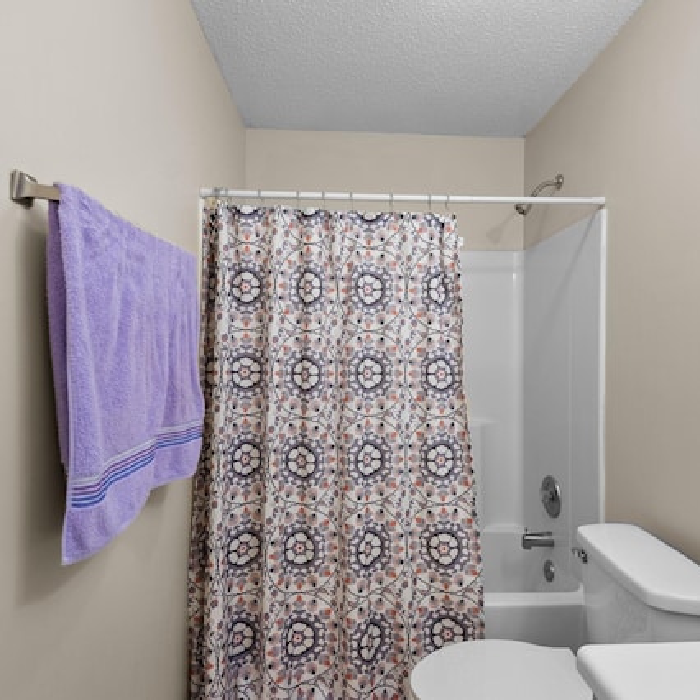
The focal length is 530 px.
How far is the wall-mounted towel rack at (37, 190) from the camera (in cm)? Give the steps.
Edges: (9, 181), (59, 201)
Real span ≈ 7.4 cm
Span in the image = √((59 - 9)² + (201 - 181)²) = 54 px
Distance from the camera = focal length · real span / span in the image = 530 · 7.4 / 54 = 72.6 cm
